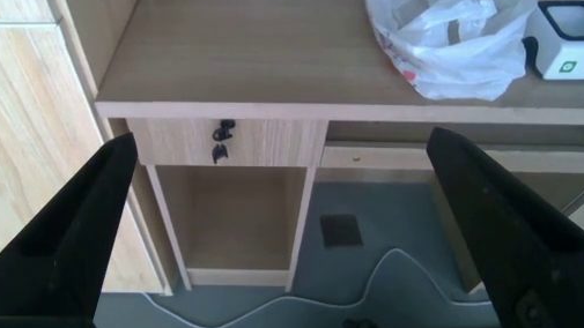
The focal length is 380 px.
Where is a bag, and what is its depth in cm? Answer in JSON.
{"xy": [449, 6], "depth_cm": 44.8}
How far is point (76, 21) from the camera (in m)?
0.446
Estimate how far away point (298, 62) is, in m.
0.565
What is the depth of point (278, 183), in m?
1.120
